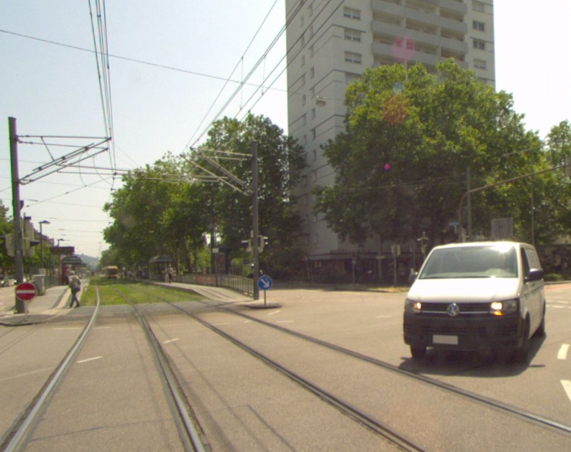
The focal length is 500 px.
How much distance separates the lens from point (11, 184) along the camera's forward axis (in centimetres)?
2245

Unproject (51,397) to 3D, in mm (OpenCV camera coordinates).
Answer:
(-3173, 2422, 7529)

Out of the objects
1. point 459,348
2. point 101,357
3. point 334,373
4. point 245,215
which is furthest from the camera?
point 245,215

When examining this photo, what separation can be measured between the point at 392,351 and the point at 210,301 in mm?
18496

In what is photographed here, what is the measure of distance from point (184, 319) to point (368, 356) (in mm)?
10256

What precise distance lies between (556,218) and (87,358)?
58.2 metres

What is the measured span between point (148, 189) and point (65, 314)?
56.1 m

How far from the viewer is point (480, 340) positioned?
6782 millimetres

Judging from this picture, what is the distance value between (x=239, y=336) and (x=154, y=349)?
6.79ft

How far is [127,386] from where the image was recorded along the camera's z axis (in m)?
7.64

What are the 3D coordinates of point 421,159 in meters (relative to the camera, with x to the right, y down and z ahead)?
(11.97, -5.67, 42.23)

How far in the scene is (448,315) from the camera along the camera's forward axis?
712cm

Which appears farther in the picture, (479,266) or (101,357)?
(101,357)

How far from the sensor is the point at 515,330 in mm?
6784

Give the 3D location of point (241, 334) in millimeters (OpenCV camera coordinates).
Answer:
(-979, 2767, 12909)

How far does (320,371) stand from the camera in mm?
7762

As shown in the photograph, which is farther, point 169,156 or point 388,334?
point 169,156

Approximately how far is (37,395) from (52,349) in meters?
4.89

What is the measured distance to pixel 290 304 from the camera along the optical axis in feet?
75.0

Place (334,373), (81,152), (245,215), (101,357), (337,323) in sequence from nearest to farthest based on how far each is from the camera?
(334,373), (101,357), (337,323), (81,152), (245,215)

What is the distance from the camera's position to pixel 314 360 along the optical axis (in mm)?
8739

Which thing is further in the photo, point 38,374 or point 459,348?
point 38,374

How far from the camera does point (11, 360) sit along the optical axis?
429 inches
